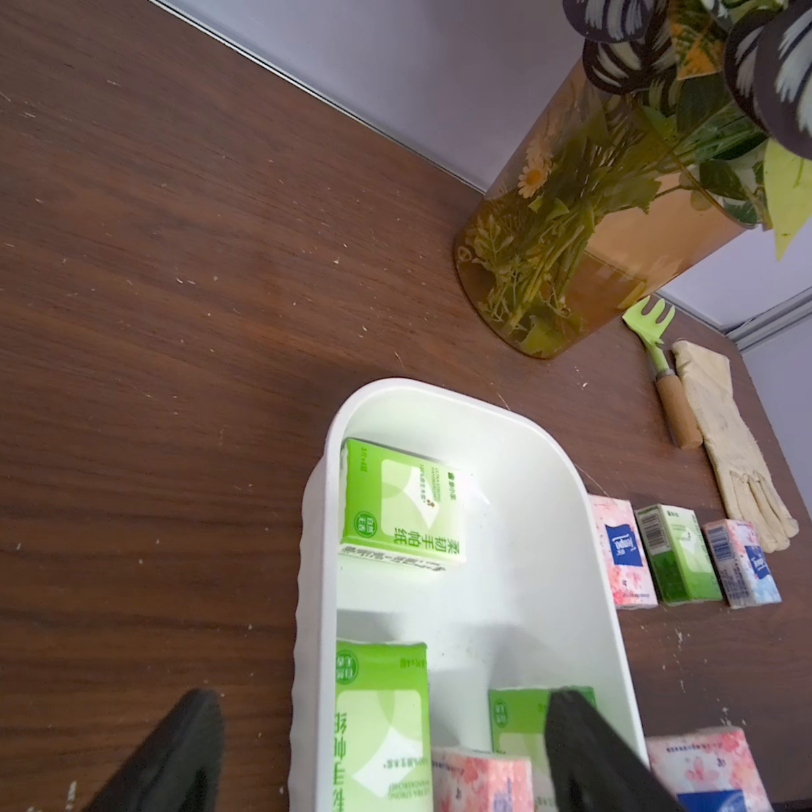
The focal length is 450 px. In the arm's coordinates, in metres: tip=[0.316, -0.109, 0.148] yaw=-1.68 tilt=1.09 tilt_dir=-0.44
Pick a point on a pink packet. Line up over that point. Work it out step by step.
Pink packet: at (702, 767)
Going straight down, the gripper lands at: (231, 711)
Offset right in the image ≈ 0.248 m
Offset up in the image ≈ -0.023 m
Image right, in the arm's axes = (cos(yaw), sin(yaw)) = (cos(-1.68), sin(-1.68)) = (-0.109, -0.994)
Image up, in the arm's axes = (-sin(yaw), cos(yaw)) = (0.994, -0.109)
Move = offset right × image right + offset up × image up = 0.248 × (-0.109, -0.994) + (-0.023) × (0.994, -0.109) = (-0.050, -0.244) m
New position = tip + move = (0.316, -0.109) + (-0.050, -0.244) = (0.266, -0.353) m
Length of the move = √((-0.050)² + (-0.244)²) = 0.249 m
Lined up already (within 0.02 m)? 0.249 ≥ 0.02, so no
